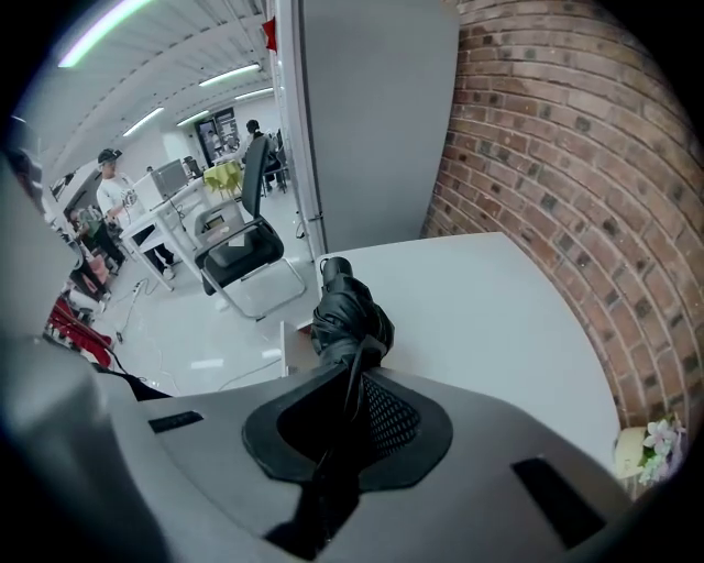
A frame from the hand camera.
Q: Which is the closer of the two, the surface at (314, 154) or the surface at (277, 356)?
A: the surface at (314, 154)
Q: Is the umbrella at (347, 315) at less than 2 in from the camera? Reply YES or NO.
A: NO
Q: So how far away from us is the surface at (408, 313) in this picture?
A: 11 in
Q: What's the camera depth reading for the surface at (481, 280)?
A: 12 in
